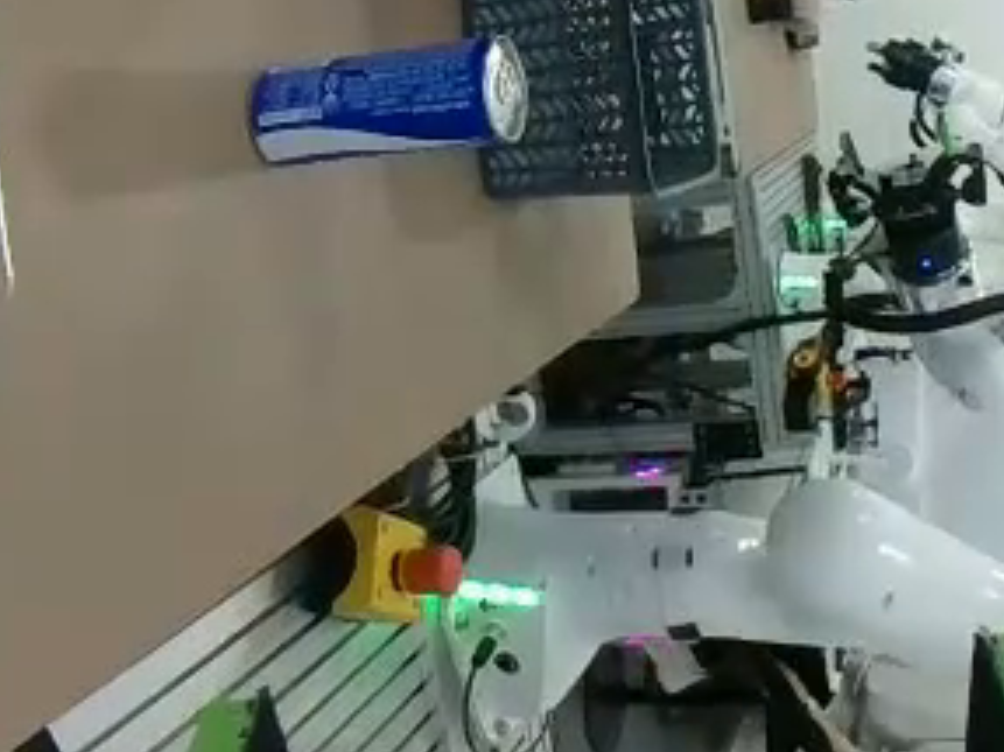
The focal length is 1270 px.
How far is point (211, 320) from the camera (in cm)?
58.1
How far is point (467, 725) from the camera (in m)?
1.065
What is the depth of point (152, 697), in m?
0.711
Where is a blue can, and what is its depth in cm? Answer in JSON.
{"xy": [453, 92], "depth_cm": 58.6}
